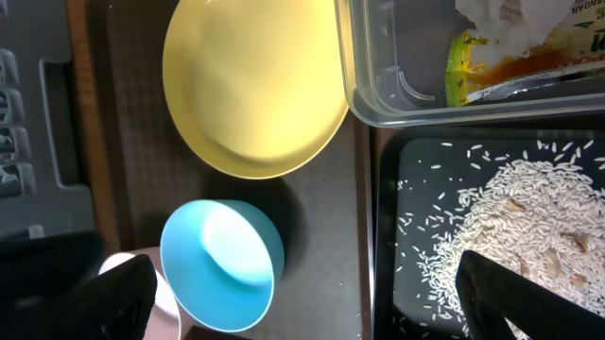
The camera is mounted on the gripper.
What's nearer the fingertips, the black tray seen at (x=400, y=313) or the light blue bowl seen at (x=221, y=248)?
Options: the black tray | the light blue bowl
the black tray
